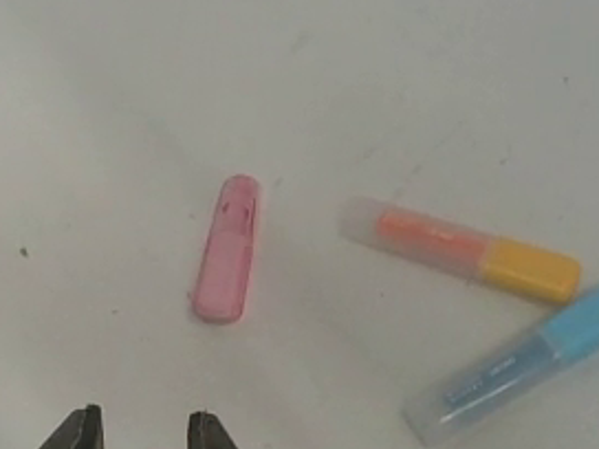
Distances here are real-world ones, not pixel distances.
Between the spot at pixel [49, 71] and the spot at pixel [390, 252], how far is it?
251 millimeters

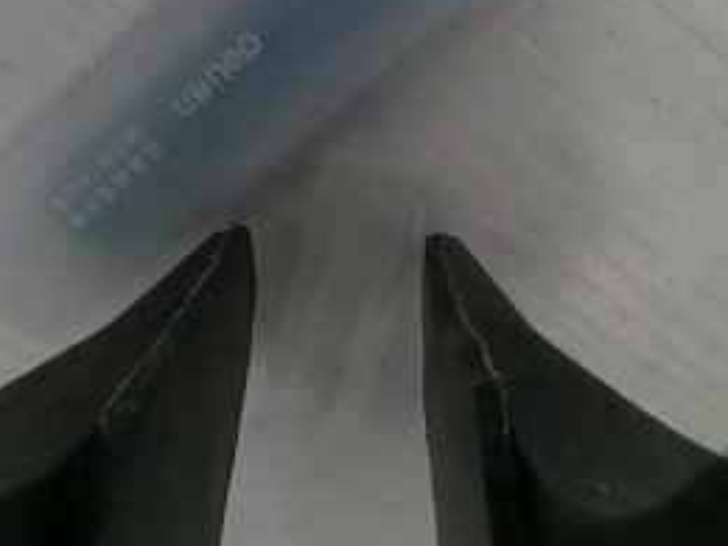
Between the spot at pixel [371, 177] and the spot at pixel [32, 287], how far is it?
52 millimeters

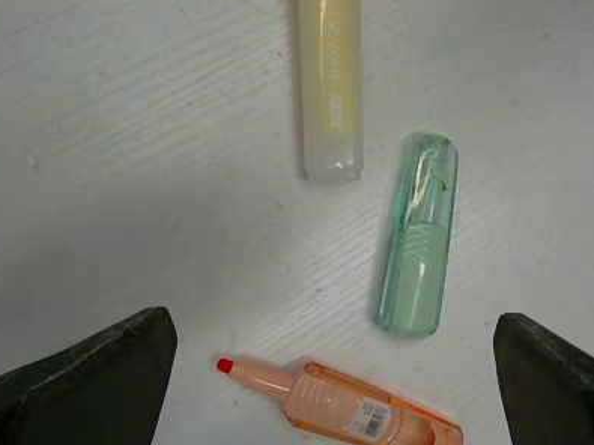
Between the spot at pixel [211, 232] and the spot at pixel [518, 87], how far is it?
148 millimeters

